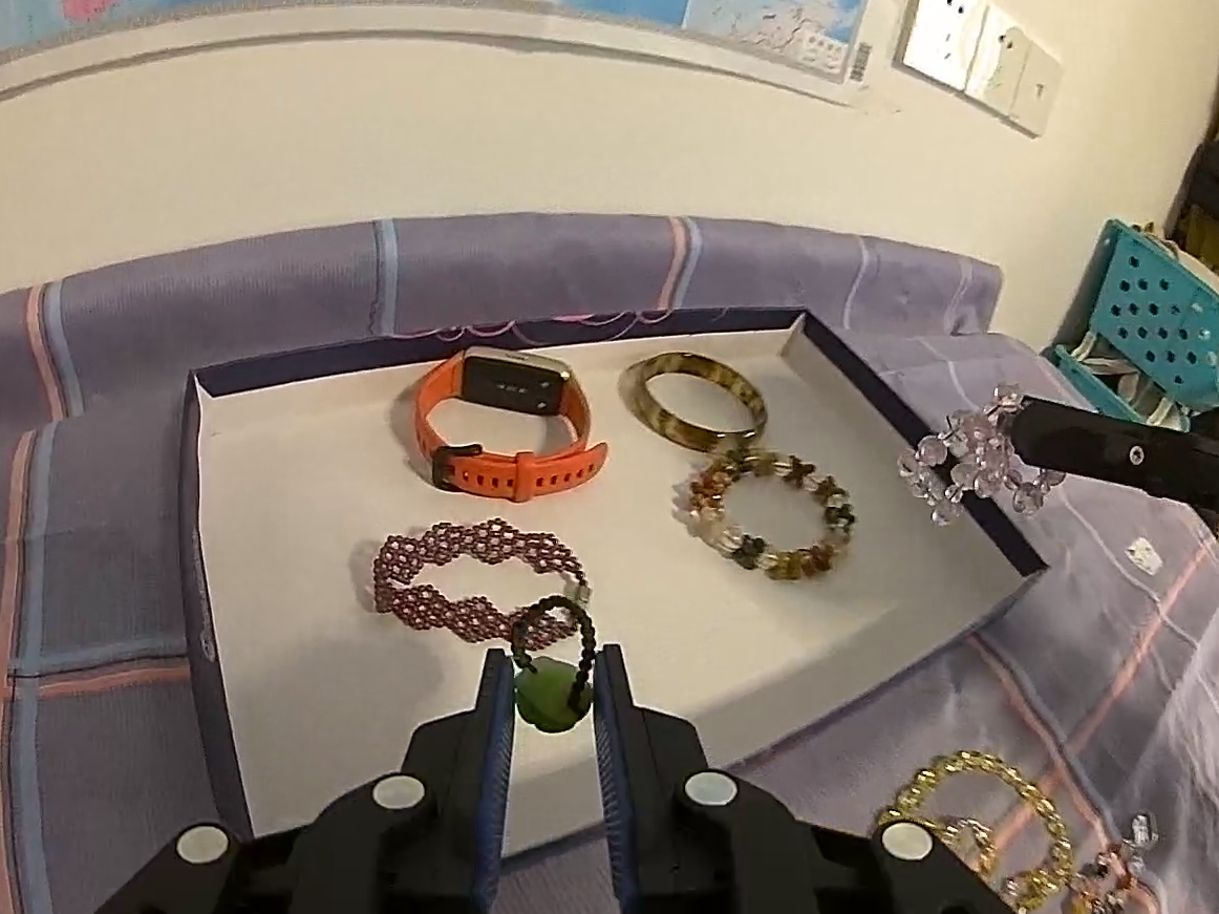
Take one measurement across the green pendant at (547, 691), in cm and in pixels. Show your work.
Actual size: about 1.5 cm
Edge pixels: (525, 669), (577, 721)
Size in the image = sqrt((577 - 525)^2 + (721 - 669)^2) = 74 px
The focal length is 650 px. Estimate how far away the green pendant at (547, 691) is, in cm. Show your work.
Depth = focal length * actual size / size in the image = 650 * 1.5 / 74 = 13.2 cm
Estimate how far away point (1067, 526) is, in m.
0.284
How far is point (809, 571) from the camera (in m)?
0.225
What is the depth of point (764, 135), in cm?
33.2
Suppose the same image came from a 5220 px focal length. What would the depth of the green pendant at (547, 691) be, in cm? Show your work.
Depth = focal length * actual size / size in the image = 5220 * 1.5 / 74 = 105.8 cm
